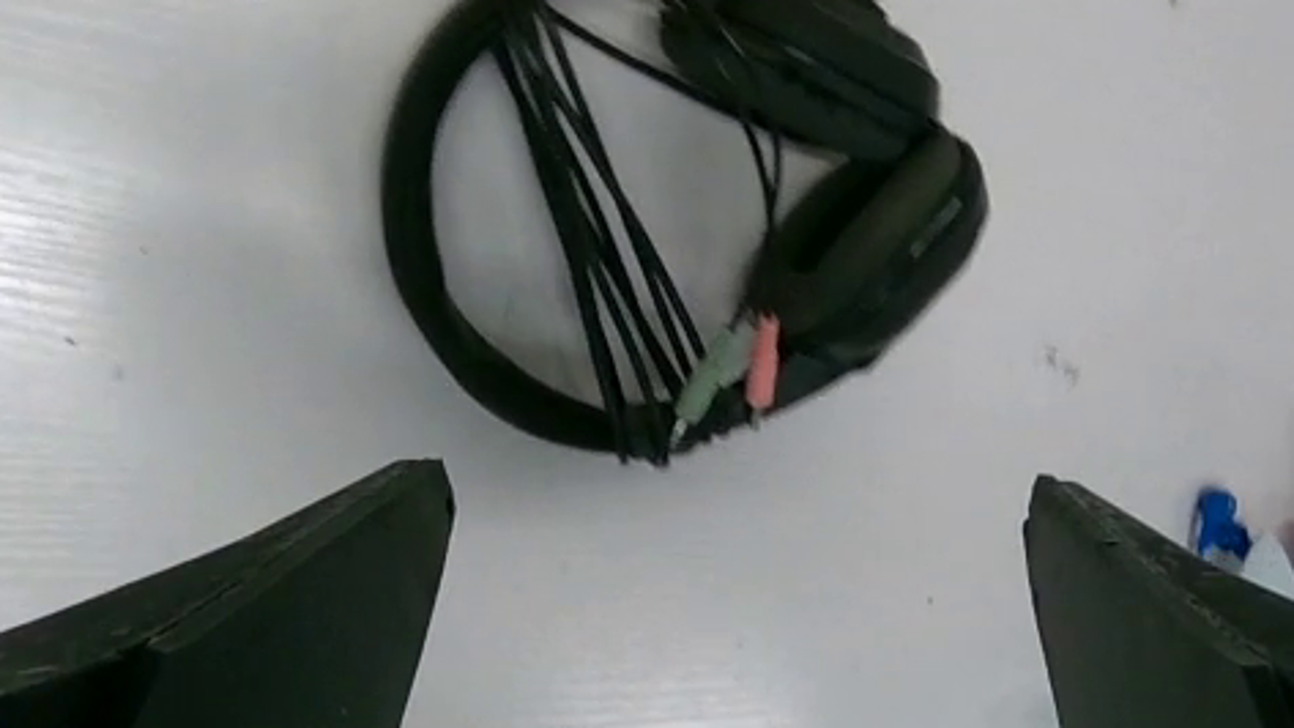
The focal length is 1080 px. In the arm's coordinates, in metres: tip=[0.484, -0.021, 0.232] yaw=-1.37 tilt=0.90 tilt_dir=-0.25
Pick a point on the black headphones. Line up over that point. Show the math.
Black headphones: at (778, 36)
Where the gripper would land: (439, 369)
Error right in the image ≈ 0.088 m
Error up in the image ≈ 0.096 m
Image right, in the arm's axes = (cos(yaw), sin(yaw)) = (cos(-1.37), sin(-1.37)) = (0.199, -0.980)
Image up, in the arm's axes = (-sin(yaw), cos(yaw)) = (0.980, 0.199)
Move = error right × image right + error up × image up = 0.088 × (0.199, -0.980) + 0.096 × (0.980, 0.199) = (0.112, -0.067) m
Target = tip + move = (0.484, -0.021) + (0.112, -0.067) = (0.596, -0.088) m
Distance to move = √(0.112² + (-0.067)²) = 0.131 m
Already lined up (within 0.02 m)? 0.131 ≥ 0.02, so no
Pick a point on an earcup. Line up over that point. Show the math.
Earcup: at (874, 242)
Where the gripper would land: (439, 369)
Error right in the image ≈ 0.121 m
Error up in the image ≈ 0.039 m
Image right, in the arm's axes = (cos(yaw), sin(yaw)) = (cos(-1.37), sin(-1.37)) = (0.199, -0.980)
Image up, in the arm's axes = (-sin(yaw), cos(yaw)) = (0.980, 0.199)
Move = error right × image right + error up × image up = 0.121 × (0.199, -0.980) + 0.039 × (0.980, 0.199) = (0.062, -0.111) m
Target = tip + move = (0.484, -0.021) + (0.062, -0.111) = (0.546, -0.132) m
Distance to move = √(0.062² + (-0.111)²) = 0.127 m
Already lined up (within 0.02 m)? 0.127 ≥ 0.02, so no
